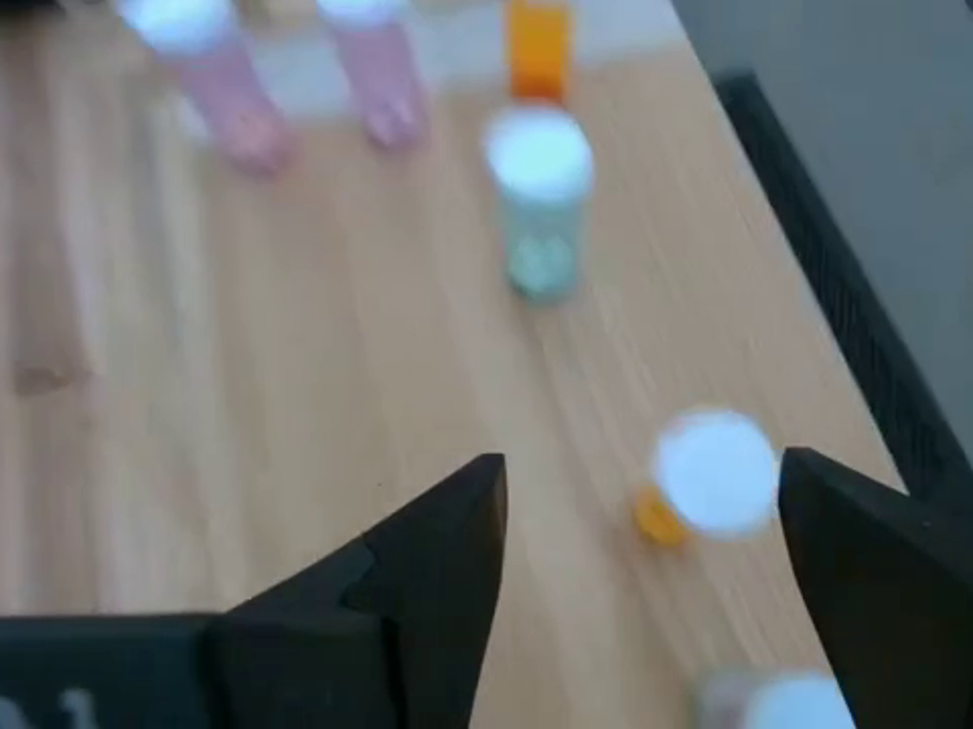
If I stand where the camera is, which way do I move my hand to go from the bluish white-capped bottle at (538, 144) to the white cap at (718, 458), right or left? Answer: right
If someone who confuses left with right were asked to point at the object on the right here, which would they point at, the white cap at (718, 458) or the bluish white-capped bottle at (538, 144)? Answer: the bluish white-capped bottle
